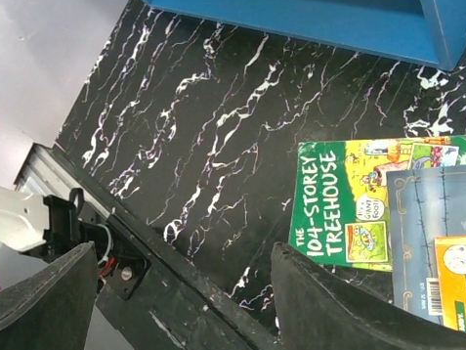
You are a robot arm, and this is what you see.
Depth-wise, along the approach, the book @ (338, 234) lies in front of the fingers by 16 centimeters.
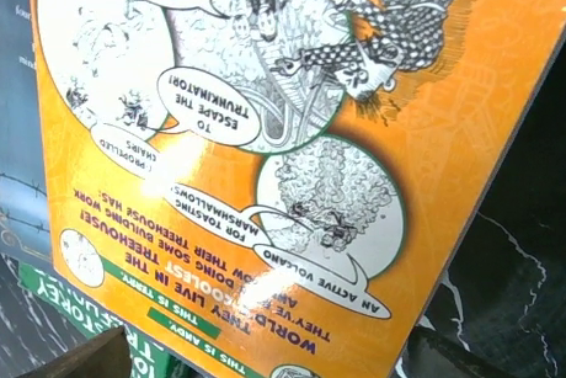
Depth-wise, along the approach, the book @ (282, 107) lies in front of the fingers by 2 centimeters.
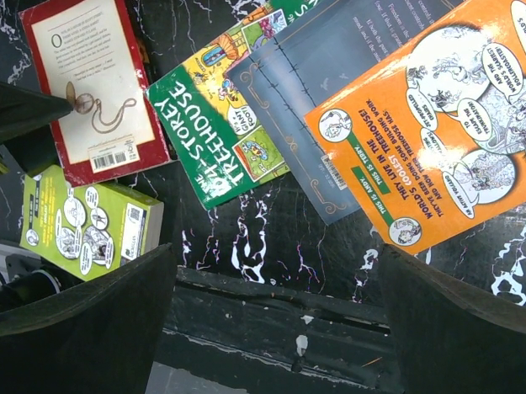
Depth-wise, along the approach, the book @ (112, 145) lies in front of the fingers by 21 centimeters.
